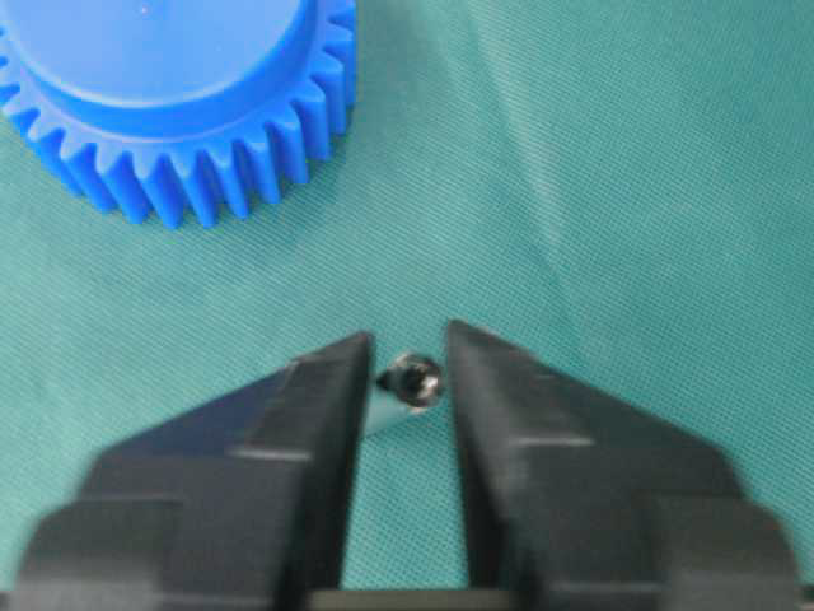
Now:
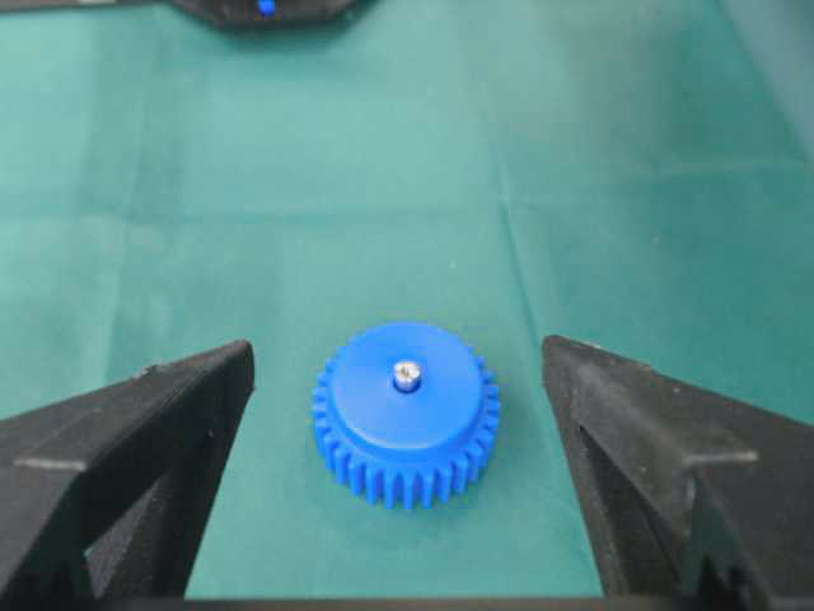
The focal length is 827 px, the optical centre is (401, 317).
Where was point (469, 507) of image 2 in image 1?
[321, 205]
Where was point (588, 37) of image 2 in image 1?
out of view
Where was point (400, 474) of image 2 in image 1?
[165, 158]
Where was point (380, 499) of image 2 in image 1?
[151, 213]
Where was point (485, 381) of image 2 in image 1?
out of view
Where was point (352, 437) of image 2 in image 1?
[57, 95]
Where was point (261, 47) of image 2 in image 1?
out of view
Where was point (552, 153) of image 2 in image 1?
out of view
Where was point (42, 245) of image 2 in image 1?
out of view
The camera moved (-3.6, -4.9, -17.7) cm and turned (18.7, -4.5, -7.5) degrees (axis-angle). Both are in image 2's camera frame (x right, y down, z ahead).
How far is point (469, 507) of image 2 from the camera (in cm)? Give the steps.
Match in image 1: (321, 205)
Lens distortion: small
Without the rotation = (321, 205) rotated by (-18.7, 4.5, 7.5) degrees = (384, 472)
Disparity in x = 384 - 469 = -85 px
Pixels from centre = 384 - 401 = -17 px
Depth = (focal length · move right - pixels from centre · move ahead) / disparity = (827 · (-3.6) - (-17) · (-17.7)) / (-85) = (-2977.2 - 300.9) / (-85) = -3278.1 / (-85) = 38.6 cm
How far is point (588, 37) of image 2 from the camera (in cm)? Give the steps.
Match in image 1: out of view, so can't triangulate
Estimated depth ≈ 60.2 cm
